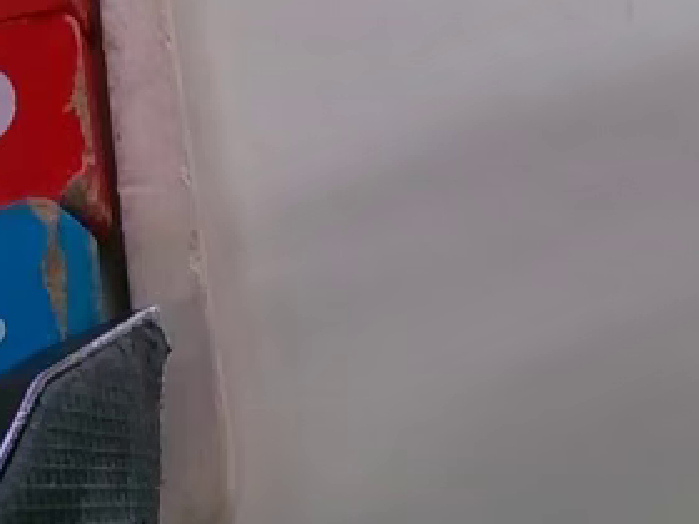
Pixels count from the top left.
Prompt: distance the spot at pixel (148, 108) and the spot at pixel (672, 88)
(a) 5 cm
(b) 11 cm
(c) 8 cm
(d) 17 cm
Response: c

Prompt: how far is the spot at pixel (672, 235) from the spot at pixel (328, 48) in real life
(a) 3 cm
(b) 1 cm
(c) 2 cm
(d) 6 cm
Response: d

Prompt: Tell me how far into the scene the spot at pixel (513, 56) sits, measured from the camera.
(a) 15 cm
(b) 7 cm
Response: a

